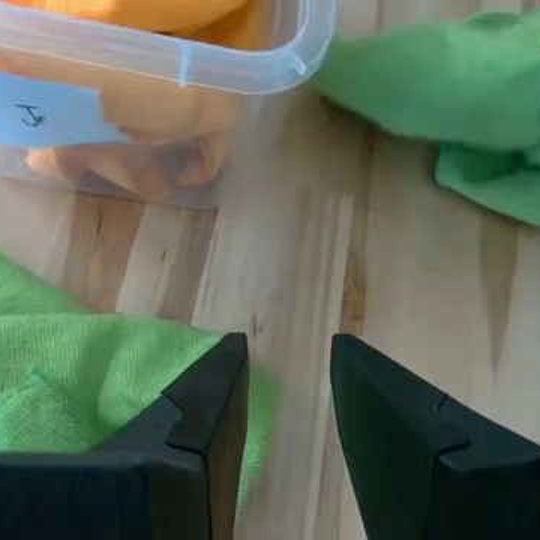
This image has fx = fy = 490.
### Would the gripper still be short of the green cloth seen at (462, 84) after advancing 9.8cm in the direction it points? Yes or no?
yes

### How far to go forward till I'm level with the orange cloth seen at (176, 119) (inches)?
It's 5in.

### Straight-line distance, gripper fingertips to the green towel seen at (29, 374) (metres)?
Looks like 0.16m.

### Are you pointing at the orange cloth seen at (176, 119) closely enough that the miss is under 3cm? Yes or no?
no

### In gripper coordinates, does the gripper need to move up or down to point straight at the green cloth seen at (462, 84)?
Go up.

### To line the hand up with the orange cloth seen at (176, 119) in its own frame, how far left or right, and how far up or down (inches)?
Shift 2in left and 2in up.

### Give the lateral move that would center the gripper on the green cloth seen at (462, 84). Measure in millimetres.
About 126mm right.

